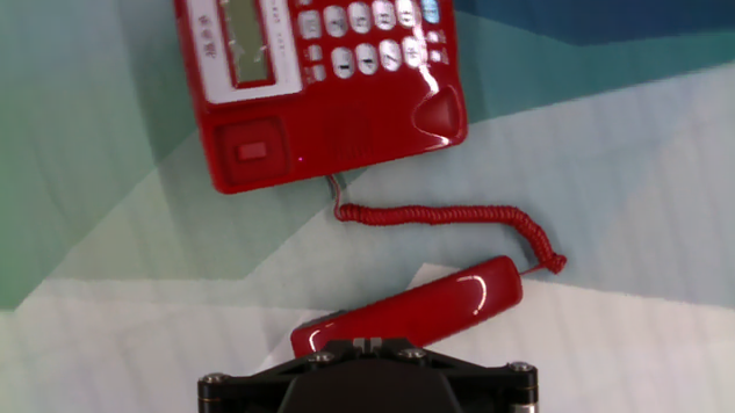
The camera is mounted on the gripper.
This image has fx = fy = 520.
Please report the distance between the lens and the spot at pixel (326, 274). The depth is 448 mm.
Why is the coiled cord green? The coiled cord is actually red, not green.
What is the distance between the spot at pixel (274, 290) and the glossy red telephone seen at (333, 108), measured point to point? Just about 163 mm.
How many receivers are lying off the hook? Just one.
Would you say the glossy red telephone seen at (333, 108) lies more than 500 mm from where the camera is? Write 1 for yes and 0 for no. 0
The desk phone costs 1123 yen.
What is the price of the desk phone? 1123 yen.
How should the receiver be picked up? Grip it gently around its middle, without yanking the cord.
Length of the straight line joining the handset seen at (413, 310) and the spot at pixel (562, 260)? Estimated: 137 mm.
